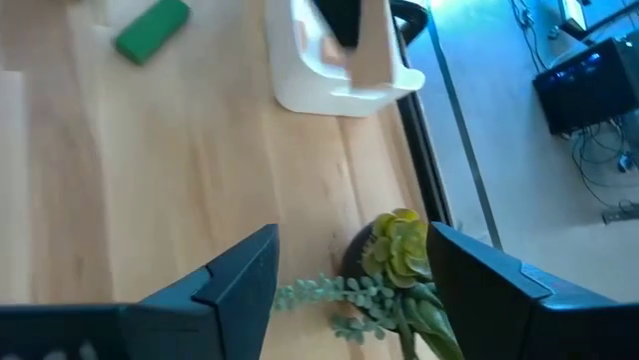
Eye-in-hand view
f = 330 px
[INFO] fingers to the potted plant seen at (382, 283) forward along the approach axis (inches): 4.9
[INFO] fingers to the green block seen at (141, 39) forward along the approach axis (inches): 8.0
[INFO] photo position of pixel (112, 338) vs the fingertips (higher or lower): lower
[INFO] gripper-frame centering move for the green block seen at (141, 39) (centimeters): left 17.0 / up 7.2
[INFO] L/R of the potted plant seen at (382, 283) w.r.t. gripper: right
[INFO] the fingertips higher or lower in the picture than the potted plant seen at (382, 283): higher
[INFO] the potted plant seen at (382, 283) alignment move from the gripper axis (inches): right 1.4 / down 4.7
